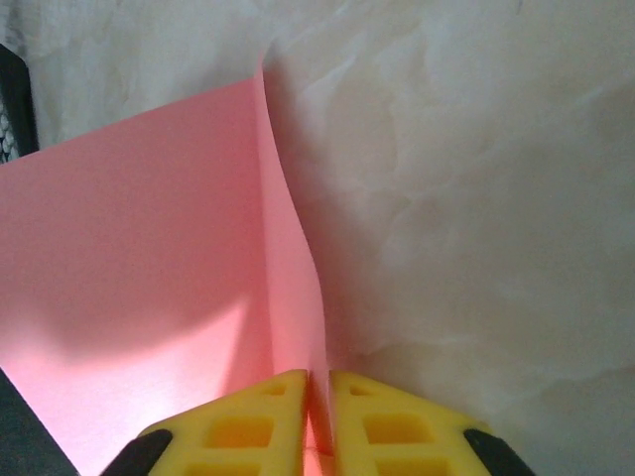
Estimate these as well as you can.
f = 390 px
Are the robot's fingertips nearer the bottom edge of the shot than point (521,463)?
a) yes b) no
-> b
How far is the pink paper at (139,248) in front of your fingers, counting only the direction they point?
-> 0.02m
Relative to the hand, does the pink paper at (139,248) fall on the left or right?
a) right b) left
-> b
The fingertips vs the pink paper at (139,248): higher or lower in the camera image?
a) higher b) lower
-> b
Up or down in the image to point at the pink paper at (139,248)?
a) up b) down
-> a
